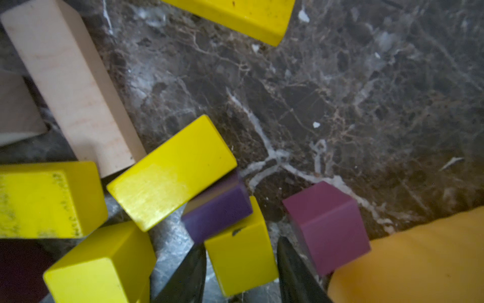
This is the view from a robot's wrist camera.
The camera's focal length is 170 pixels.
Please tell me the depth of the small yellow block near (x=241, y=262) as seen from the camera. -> In this image, the depth of the small yellow block near (x=241, y=262) is roughly 7.8 cm.
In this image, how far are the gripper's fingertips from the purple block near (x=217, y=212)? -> From the end effector fingertips to the purple block near (x=217, y=212) it is 3.4 cm.
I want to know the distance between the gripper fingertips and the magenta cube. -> The distance from the fingertips to the magenta cube is 4.7 cm.
